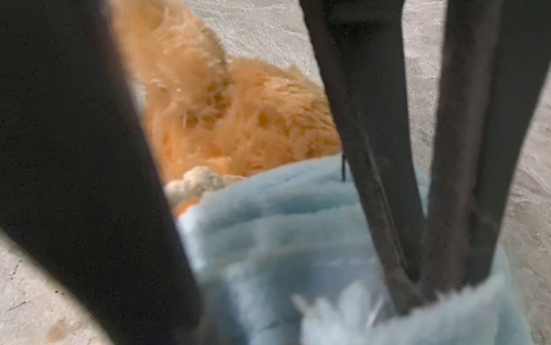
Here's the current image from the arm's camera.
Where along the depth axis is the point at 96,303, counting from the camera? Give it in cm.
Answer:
6.3 centimeters
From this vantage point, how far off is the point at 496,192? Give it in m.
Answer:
0.057 meters
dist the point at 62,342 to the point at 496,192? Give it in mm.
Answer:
254 millimeters
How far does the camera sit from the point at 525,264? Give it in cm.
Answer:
28.5 centimeters
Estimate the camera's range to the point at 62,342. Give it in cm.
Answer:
25.9 centimeters
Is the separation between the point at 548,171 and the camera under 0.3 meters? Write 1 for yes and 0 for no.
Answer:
0
